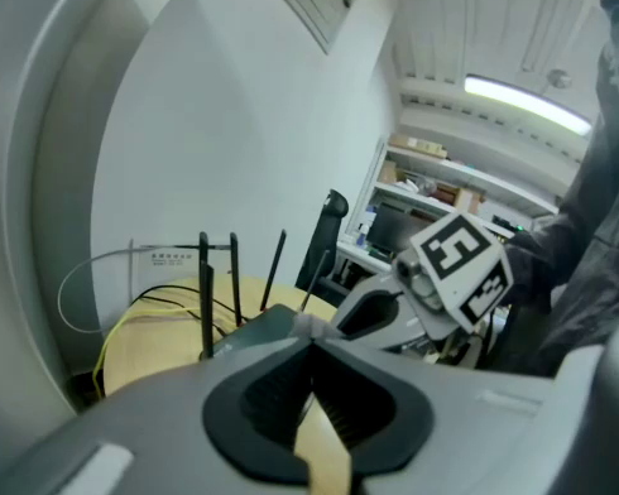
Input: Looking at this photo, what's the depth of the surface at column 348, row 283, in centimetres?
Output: Its depth is about 186.8 centimetres.
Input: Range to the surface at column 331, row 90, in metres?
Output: The camera is 0.667 metres from the surface at column 331, row 90.
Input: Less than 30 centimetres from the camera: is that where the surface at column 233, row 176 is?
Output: Nope
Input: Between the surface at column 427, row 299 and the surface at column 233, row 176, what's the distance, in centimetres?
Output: About 53.8 centimetres.
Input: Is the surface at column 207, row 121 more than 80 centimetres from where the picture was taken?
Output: Nope
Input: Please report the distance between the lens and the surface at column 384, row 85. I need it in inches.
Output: Around 55.7 inches.
